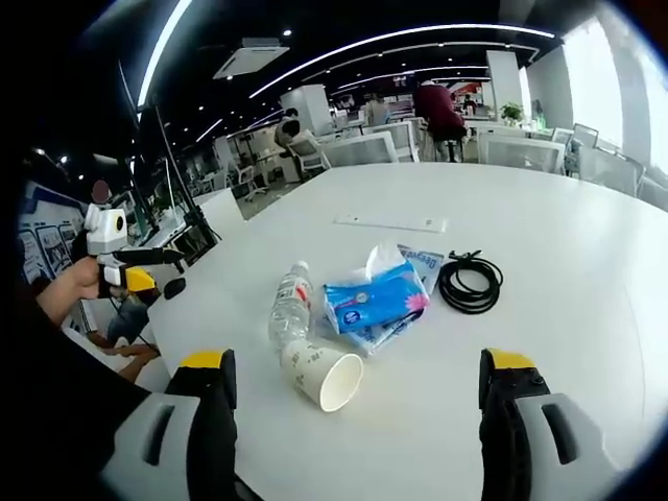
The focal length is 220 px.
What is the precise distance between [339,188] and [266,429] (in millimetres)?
875

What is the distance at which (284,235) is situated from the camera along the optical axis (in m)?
0.664

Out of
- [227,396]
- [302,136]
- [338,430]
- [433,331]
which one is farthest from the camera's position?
[302,136]

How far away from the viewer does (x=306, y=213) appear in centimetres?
76.8

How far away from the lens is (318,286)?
1.417ft

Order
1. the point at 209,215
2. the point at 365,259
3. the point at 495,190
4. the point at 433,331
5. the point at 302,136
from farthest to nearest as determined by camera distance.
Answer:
the point at 302,136
the point at 209,215
the point at 495,190
the point at 365,259
the point at 433,331

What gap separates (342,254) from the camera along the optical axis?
0.504m

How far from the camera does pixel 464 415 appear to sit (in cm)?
18.1

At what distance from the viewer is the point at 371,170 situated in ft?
3.415

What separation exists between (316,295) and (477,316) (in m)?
0.285

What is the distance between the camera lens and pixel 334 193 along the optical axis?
873 mm

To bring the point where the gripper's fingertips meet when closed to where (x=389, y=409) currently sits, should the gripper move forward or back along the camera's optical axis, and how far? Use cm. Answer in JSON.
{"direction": "forward", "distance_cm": 8.8}

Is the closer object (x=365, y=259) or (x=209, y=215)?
(x=365, y=259)

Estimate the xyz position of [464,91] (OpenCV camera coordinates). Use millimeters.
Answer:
(2337, -3371, 3170)

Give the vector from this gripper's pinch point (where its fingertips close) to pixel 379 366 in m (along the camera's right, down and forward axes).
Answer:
(0.026, 0.094, 0.141)

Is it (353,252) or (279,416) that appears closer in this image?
(279,416)

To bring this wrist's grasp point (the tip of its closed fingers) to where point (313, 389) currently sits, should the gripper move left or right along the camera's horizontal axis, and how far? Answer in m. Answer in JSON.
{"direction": "left", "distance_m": 0.052}

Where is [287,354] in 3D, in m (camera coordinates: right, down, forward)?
(-0.081, 0.126, 0.254)

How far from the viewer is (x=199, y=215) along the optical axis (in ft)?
2.628

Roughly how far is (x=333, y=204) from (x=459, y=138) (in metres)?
2.389

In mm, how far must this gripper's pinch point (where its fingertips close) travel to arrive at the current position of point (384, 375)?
167

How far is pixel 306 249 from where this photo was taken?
558 mm

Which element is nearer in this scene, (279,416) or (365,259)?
(279,416)

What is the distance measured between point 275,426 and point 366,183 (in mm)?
869

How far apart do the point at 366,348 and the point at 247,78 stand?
585.7cm

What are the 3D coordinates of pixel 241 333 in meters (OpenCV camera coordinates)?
(-0.210, 0.150, 0.369)

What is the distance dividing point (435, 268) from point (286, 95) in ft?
18.093
